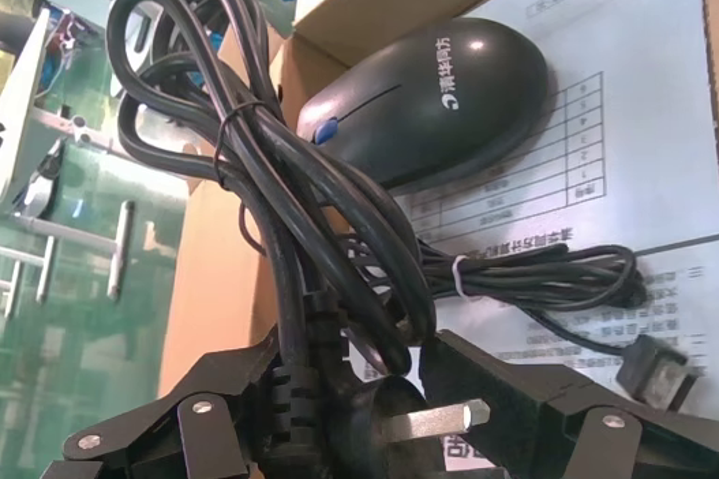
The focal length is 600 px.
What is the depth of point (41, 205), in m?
3.931
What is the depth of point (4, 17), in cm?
424.5
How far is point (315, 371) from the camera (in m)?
0.127
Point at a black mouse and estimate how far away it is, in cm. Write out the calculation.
Location: (426, 113)
Edges: (391, 45), (466, 173)
Apparent span = √((466 − 391)² + (173 − 45)²) = 148 px
Physical span ≈ 5.7 cm
Distance from the camera = focal length × physical span / apparent span = 600 × 5.7 / 148 = 23.1 cm
